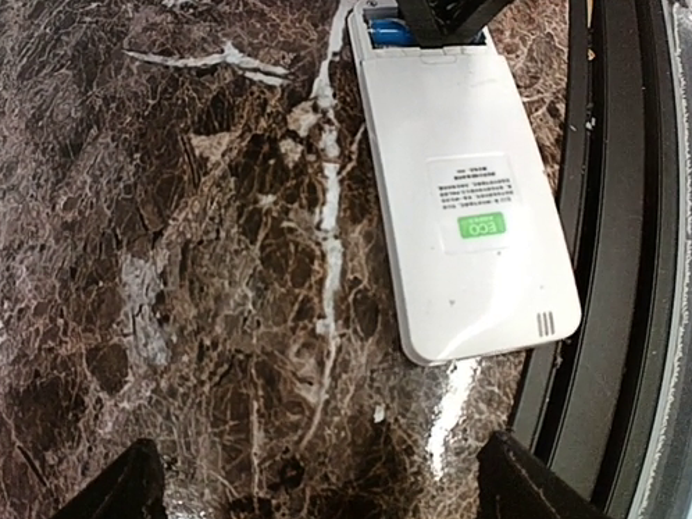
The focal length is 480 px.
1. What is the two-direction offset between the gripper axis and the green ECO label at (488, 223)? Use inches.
2.0 inches right, then 1.1 inches up
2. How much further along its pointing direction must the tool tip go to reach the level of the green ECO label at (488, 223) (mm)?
Approximately 61 millimeters
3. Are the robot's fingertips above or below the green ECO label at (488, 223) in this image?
Below
